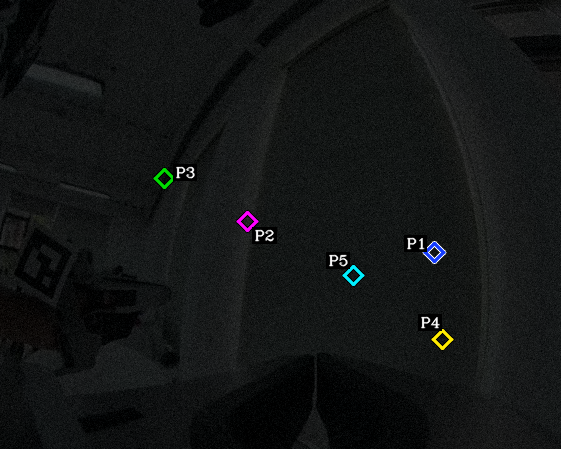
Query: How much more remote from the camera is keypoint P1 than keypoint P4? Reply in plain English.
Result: Keypoint P1 is 6.7 cm farther back.
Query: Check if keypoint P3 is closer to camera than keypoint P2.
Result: no
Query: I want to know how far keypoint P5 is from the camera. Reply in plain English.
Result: I'd say 43.1 cm.
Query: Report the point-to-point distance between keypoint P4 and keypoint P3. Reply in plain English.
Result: 430.3 cm
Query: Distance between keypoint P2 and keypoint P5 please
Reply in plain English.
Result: approx 59.4 cm
